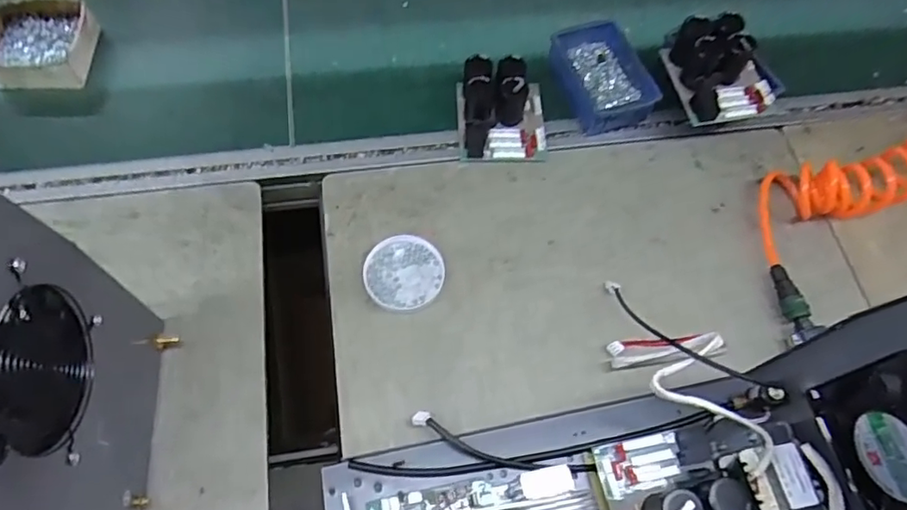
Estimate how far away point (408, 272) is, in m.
0.640
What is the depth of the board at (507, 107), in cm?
72.6
